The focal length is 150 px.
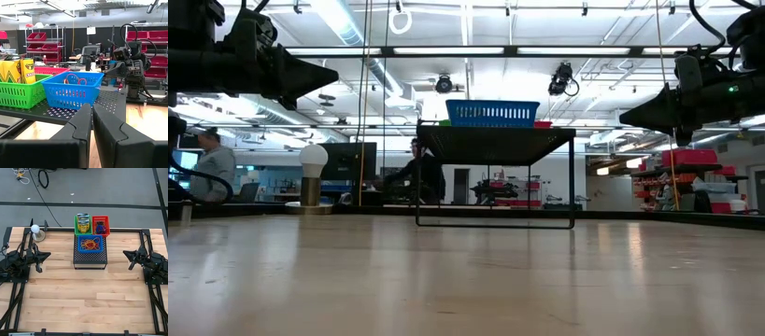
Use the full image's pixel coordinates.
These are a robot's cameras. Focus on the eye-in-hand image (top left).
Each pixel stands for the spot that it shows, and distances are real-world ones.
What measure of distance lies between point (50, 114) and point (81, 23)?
16.184 ft

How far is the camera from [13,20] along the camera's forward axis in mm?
4953

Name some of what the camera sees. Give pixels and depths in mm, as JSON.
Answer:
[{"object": "green bin", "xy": [8, 93], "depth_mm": 303}, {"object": "blue bin", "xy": [70, 93], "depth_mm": 295}]

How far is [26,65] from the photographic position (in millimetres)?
326

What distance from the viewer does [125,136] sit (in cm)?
6.1

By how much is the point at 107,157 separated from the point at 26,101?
260 millimetres

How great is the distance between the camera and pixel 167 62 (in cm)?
386.8

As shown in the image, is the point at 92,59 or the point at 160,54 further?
the point at 160,54

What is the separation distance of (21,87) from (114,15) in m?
4.929

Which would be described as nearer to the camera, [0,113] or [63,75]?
[0,113]

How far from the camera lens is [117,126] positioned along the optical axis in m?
0.070

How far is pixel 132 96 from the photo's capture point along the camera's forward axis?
738mm

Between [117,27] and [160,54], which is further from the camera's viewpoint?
[117,27]

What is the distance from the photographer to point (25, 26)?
16.146 feet

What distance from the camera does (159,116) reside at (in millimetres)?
604

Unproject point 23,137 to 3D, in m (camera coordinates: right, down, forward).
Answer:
(-0.183, 0.162, 0.444)

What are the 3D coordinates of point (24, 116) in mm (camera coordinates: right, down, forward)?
(-118, 64, 290)

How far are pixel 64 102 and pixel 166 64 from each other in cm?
418.8
